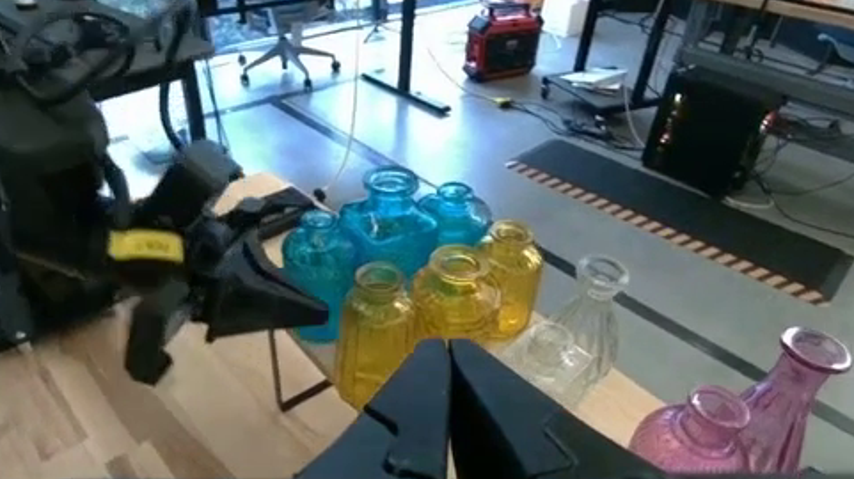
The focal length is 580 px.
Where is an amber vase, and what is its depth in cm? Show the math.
Position in the image: (453, 284)
Opposite edges: (414, 293), (499, 293)
Apparent size = 499 - 414 = 85 px
Actual size: about 6.6 cm
Distance = focal length * actual size / apparent size = 580 * 6.6 / 85 = 45.0 cm
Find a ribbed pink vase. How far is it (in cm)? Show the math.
Position in the image: (687, 437)
Opposite edges: (638, 429), (743, 429)
Apparent size = 743 - 638 = 105 px
Actual size: about 5.4 cm
Distance = focal length * actual size / apparent size = 580 * 5.4 / 105 = 29.8 cm
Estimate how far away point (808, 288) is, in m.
2.218
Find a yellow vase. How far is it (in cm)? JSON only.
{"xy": [379, 314], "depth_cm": 40.0}
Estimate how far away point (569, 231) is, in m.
2.482
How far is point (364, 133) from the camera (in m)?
3.176
